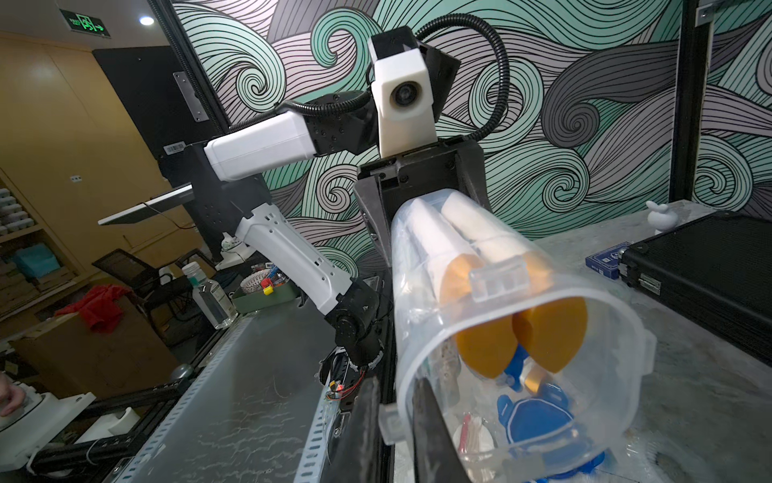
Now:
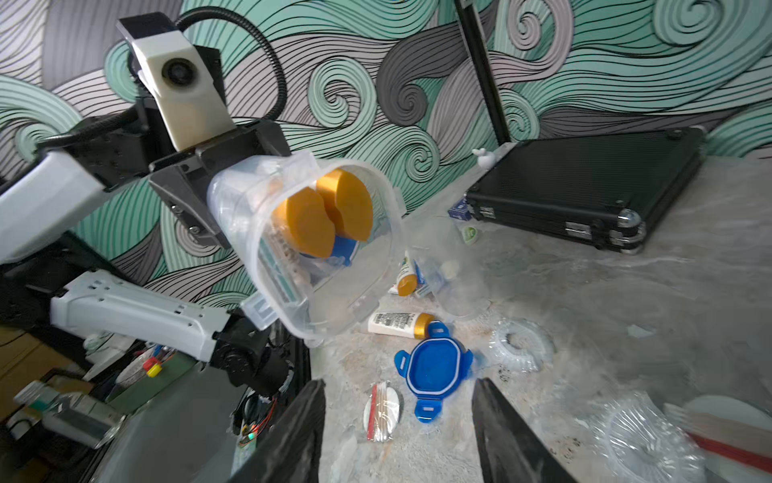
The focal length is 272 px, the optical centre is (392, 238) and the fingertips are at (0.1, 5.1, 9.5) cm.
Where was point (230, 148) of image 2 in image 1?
[426, 164]
